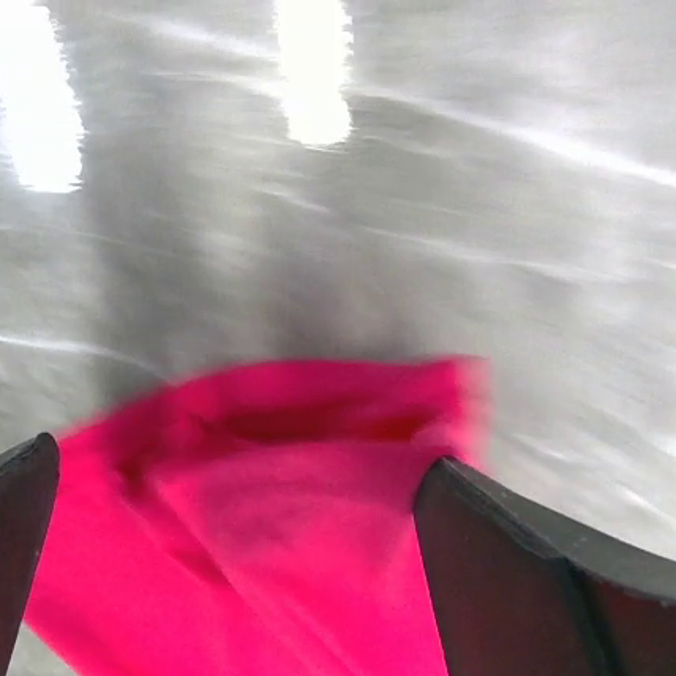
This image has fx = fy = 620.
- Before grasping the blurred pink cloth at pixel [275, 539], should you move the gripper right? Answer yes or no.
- yes
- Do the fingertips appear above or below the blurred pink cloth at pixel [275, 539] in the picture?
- above
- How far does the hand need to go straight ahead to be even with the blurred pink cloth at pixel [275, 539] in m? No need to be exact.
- 0.02 meters
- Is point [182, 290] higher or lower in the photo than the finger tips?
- higher
